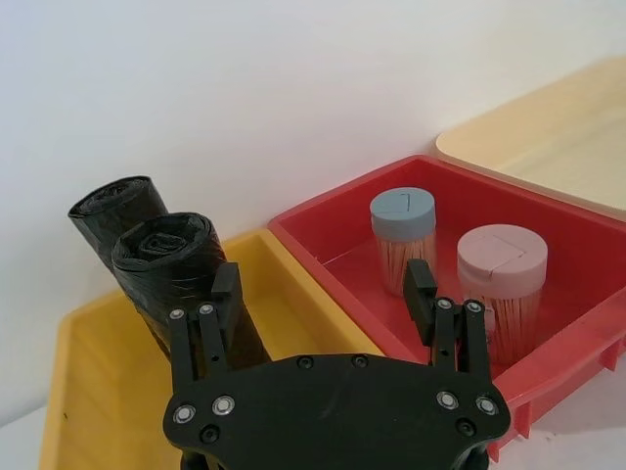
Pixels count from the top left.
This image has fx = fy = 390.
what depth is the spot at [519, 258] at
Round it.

23 centimetres

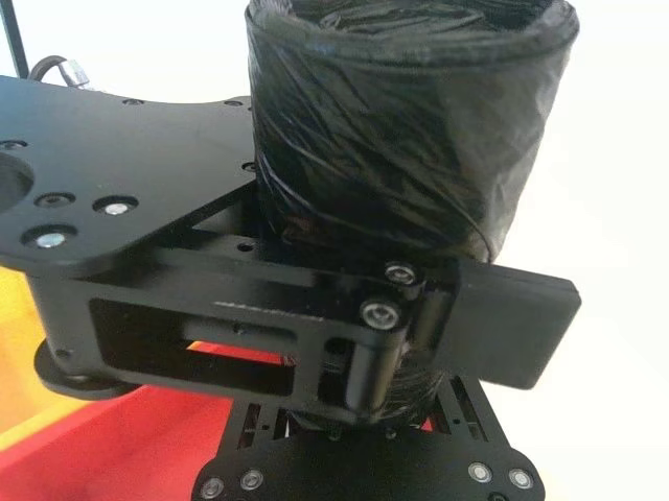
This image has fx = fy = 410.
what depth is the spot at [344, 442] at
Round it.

11 centimetres

